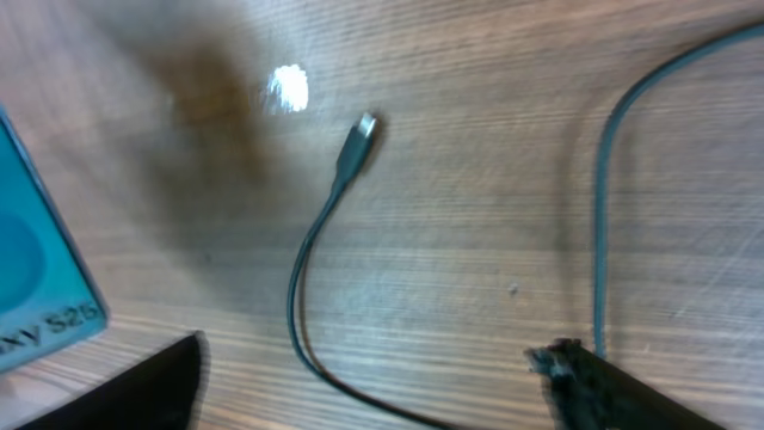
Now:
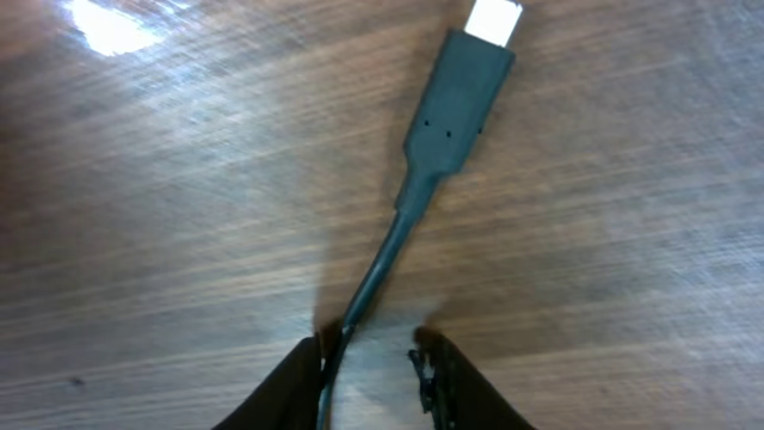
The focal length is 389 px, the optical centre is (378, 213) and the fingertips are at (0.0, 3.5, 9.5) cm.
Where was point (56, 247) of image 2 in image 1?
[215, 187]
